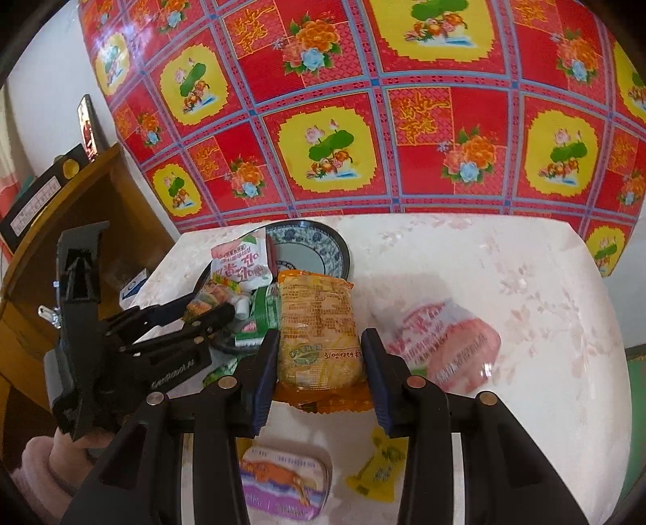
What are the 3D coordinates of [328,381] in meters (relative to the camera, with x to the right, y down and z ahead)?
(0.002, 0.046, 0.096)

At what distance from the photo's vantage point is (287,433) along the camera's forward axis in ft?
0.476

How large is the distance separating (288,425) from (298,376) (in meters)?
0.084

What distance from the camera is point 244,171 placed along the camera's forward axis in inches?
12.50

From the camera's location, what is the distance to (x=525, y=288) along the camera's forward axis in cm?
15.9

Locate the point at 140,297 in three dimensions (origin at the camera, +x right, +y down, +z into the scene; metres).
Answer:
(-0.291, 0.042, 0.317)

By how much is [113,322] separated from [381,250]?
26.4cm

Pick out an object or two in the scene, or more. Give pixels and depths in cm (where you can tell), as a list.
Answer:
- purple-orange packet (279, 485)
- small yellow candy (380, 469): 10.2 cm
- orange-yellow snack bag (319, 327): 11.5 cm

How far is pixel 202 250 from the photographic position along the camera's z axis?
34.8cm

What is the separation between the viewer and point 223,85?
0.724ft

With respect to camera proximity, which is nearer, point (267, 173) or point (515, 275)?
point (515, 275)

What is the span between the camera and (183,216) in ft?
1.389

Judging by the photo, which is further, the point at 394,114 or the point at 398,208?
the point at 398,208

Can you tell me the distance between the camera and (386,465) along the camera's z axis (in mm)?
102

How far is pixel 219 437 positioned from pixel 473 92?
30.2 cm

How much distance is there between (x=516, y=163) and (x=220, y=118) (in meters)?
0.363

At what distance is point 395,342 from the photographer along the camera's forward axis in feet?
0.474

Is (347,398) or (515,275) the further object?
(515,275)
